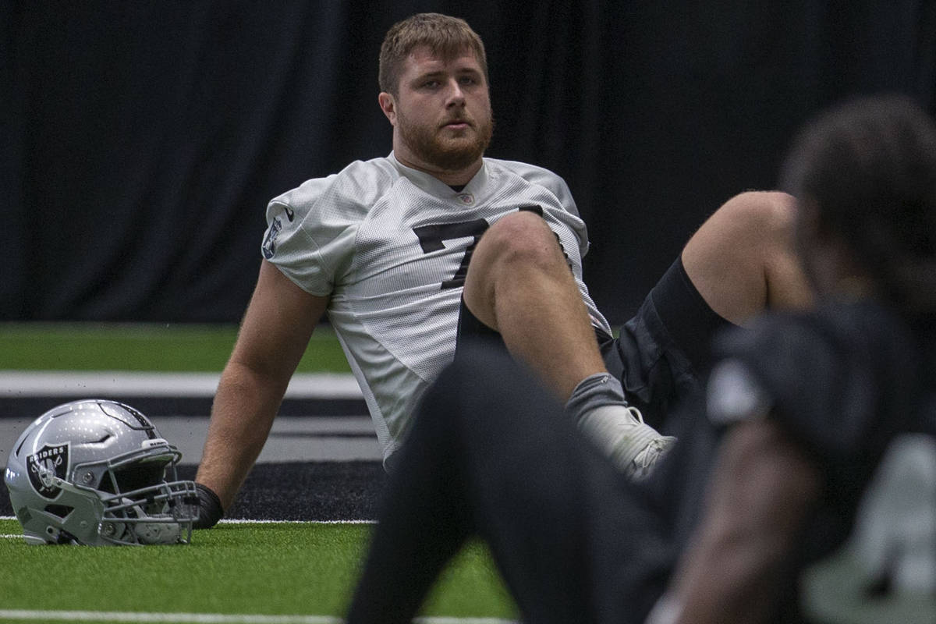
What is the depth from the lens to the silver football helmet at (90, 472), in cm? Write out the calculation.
Edge pixels: (4, 481), (194, 483)
Actual size across the view ~ 32.3 cm
Size in the image = sqrt((194 - 4)**2 + (483 - 481)**2) = 190 px
Focal length ~ 11310 px
Depth = focal length * actual size / size in the image = 11310 * 32.3 / 190 = 1922.7 cm
